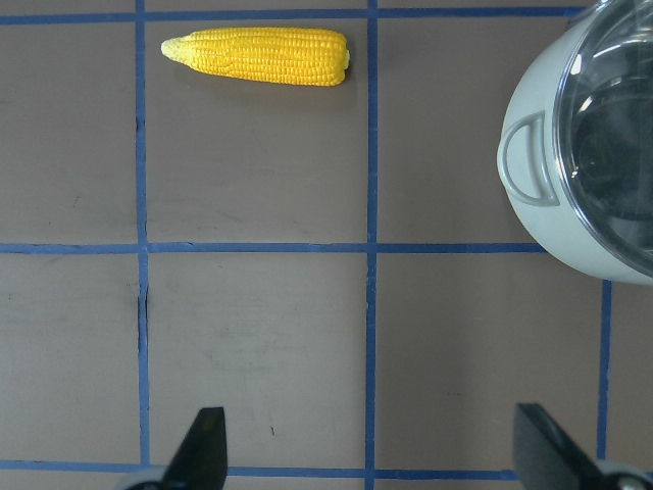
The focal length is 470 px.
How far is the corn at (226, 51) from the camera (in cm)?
46.2
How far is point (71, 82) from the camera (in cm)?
49.0
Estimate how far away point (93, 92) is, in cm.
48.9
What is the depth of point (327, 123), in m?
0.48
